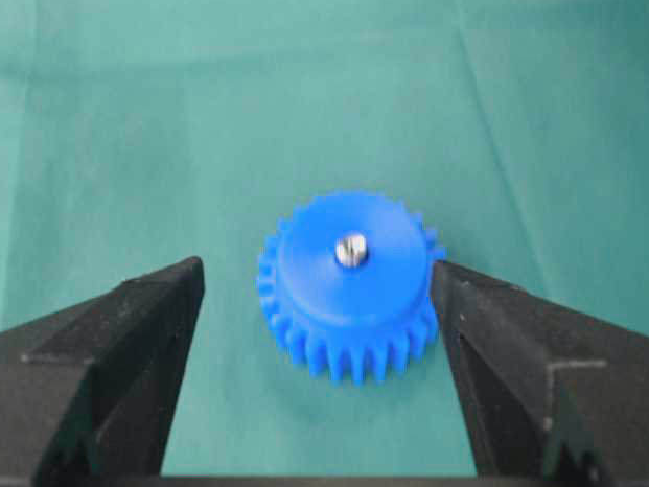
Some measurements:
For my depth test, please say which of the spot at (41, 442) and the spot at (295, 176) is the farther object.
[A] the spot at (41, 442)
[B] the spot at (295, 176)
[B] the spot at (295, 176)
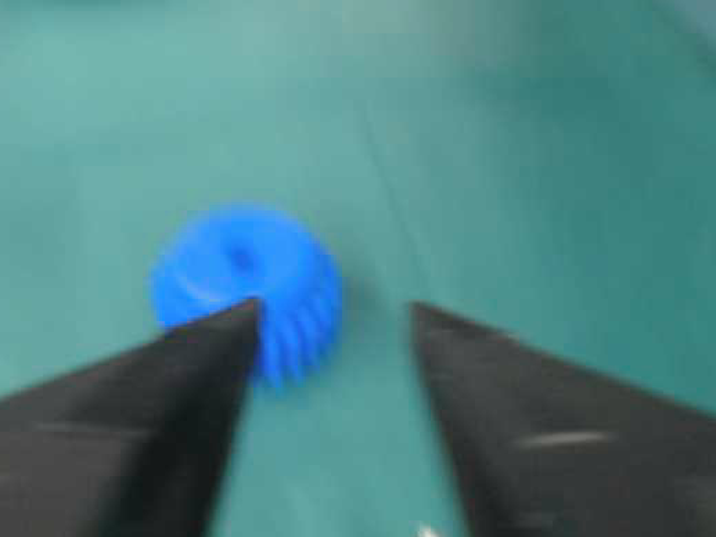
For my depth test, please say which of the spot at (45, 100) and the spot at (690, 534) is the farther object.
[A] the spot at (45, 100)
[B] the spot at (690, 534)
[A] the spot at (45, 100)
